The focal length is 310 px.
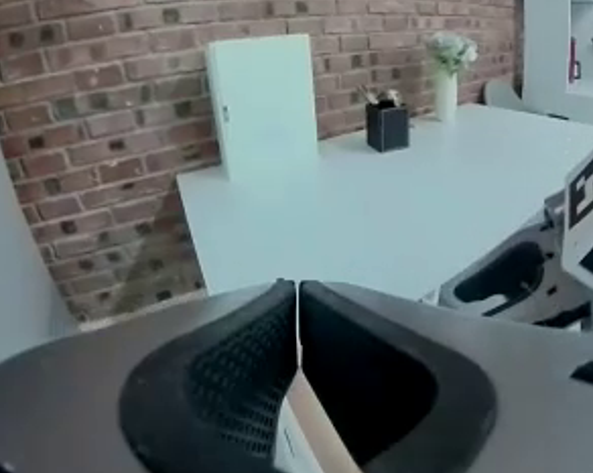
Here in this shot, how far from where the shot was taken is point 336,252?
1.502ft

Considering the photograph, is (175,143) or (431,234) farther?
(175,143)

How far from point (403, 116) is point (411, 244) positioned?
0.42 metres

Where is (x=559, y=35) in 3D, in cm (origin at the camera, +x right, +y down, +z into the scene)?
(128.7, -83.8, 97.9)

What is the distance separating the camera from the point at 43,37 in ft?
1.46

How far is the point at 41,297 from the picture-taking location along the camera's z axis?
58.6cm

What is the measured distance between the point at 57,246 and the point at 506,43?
2012 millimetres

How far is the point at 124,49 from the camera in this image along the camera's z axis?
54.0 cm

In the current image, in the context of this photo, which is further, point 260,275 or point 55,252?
point 55,252

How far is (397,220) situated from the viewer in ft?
1.67

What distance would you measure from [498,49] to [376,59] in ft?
2.78

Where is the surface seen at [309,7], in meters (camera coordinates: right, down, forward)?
(0.041, -0.618, 0.676)

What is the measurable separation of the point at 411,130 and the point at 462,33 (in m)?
0.59

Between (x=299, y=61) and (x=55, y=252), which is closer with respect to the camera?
(x=299, y=61)

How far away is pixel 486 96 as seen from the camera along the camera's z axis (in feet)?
3.88

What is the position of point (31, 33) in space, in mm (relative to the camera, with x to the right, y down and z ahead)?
(-580, -386, 426)

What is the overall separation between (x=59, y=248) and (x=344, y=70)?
95.3cm

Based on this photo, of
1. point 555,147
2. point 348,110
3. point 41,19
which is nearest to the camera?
point 41,19

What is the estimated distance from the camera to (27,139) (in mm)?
538

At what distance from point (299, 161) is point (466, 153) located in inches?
16.83

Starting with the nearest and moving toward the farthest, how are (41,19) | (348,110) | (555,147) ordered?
(41,19) < (555,147) < (348,110)

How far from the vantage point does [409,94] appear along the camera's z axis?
0.99 metres

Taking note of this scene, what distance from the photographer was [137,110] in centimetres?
62.6
